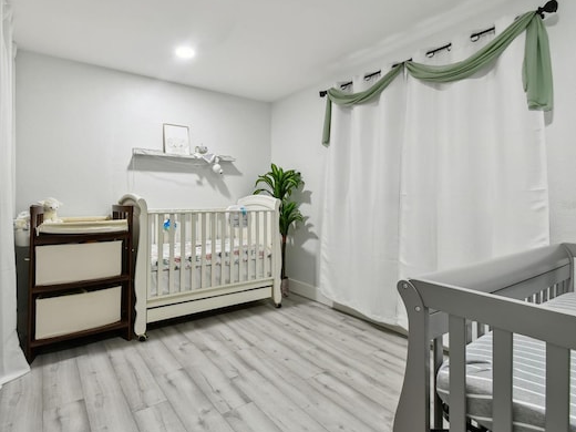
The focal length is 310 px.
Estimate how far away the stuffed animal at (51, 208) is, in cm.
231.6
